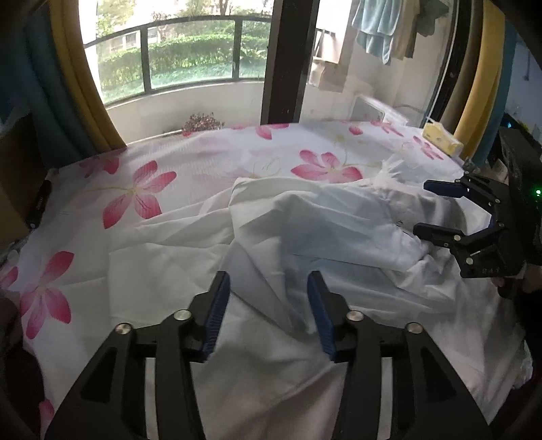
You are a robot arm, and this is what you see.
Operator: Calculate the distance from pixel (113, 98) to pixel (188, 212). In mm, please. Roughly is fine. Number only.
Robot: 1769
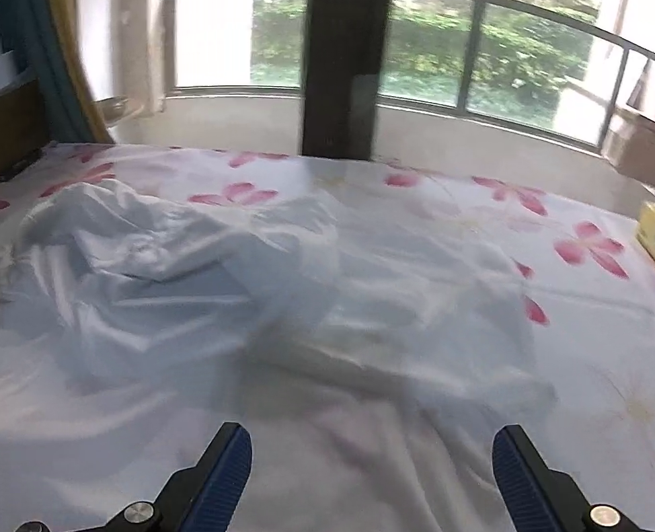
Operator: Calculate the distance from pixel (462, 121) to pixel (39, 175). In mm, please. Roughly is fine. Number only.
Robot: 1683
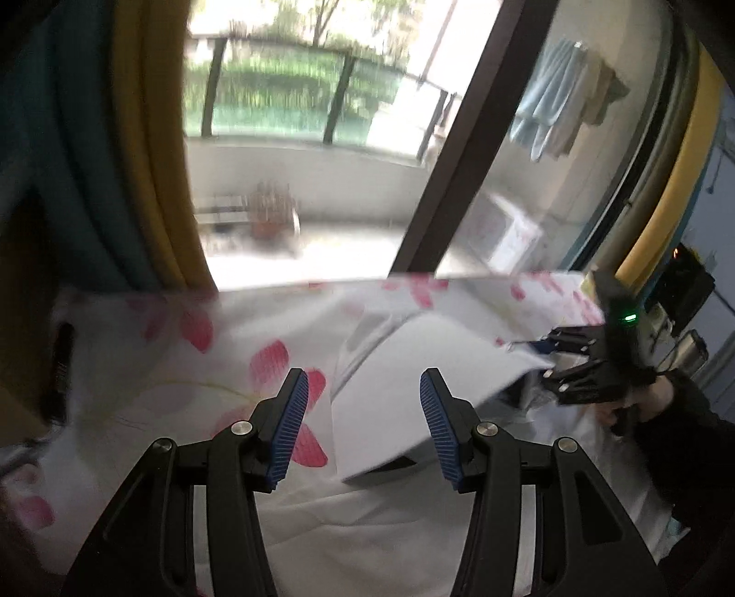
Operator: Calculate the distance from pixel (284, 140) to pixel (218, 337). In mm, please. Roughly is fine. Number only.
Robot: 1606
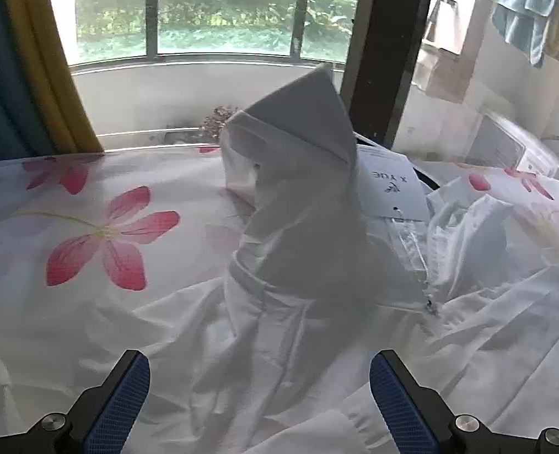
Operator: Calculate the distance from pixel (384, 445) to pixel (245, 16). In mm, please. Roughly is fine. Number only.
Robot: 1824
